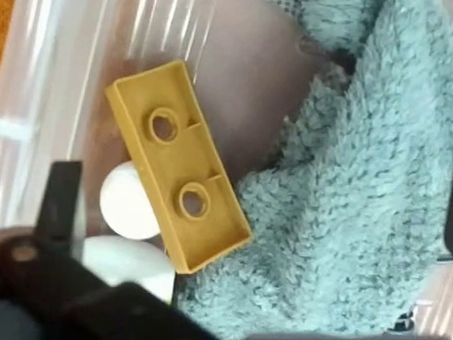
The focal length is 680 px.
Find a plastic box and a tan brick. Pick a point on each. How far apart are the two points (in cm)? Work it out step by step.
Plastic box: pixel (53, 38), depth ≈ 19.6 cm
Tan brick: pixel (182, 162), depth ≈ 30.1 cm
Gap across the image ≈ 6.2 cm
Depth gap = 30.1 - 19.6 = 10.5 cm
Straight-line distance = √(gap across the image² + depth gap²) = √(6.2² + 10.5²) = 12.2 cm
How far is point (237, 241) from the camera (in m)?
0.298
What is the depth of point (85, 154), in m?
0.314
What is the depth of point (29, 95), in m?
0.201
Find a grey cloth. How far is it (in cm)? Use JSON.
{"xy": [375, 148], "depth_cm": 27.5}
